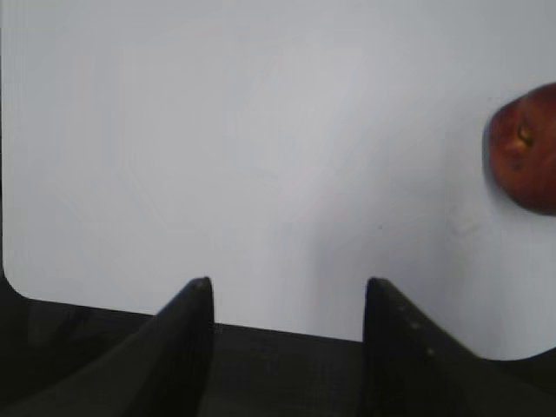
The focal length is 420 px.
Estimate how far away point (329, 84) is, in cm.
30.0
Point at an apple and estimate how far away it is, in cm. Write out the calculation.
Position in the image: (526, 148)
Edges: (522, 96), (522, 205)
Size in pixels = 205 - 96 = 109 px
Real size ≈ 6.0 cm
Depth = focal length * real size / size in pixels = 420 * 6.0 / 109 = 23.1 cm
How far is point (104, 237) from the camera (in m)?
0.346
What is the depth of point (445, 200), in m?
0.288
